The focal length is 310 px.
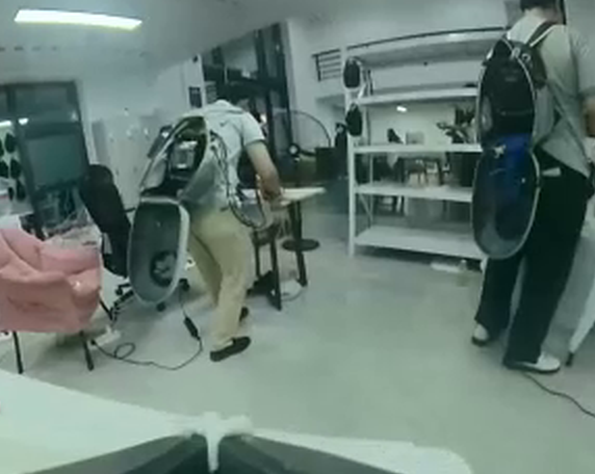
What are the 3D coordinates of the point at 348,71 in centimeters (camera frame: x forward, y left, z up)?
(263.4, -47.2, 140.1)

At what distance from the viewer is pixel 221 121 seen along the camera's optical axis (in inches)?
55.46

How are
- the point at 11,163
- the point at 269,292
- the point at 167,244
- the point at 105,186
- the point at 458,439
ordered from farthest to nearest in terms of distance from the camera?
the point at 11,163
the point at 269,292
the point at 105,186
the point at 167,244
the point at 458,439

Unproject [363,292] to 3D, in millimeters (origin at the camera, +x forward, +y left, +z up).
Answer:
(2270, -476, -385)

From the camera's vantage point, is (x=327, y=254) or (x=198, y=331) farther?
(x=327, y=254)

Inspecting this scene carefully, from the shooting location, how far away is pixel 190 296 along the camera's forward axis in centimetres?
225.0

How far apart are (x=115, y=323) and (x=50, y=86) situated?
357.6 centimetres

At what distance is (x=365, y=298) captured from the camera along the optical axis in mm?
2179

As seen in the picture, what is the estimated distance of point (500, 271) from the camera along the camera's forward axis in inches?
58.57

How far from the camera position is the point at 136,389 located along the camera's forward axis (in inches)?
49.76

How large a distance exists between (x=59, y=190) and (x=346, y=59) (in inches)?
148.61

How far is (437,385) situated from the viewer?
1346 millimetres

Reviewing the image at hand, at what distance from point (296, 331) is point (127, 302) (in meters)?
1.355

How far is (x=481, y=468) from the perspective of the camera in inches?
36.13

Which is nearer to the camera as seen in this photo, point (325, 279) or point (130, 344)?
point (130, 344)

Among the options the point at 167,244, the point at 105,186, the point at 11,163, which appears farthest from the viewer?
the point at 11,163

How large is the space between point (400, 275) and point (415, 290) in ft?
0.849

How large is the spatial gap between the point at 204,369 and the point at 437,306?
152.8cm

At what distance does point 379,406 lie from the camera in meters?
1.236

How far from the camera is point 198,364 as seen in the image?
1.478 m

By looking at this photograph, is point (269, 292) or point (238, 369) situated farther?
point (269, 292)

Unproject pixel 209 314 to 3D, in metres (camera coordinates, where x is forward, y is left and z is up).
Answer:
(1.983, 0.579, -0.519)

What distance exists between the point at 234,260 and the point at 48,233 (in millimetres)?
3442
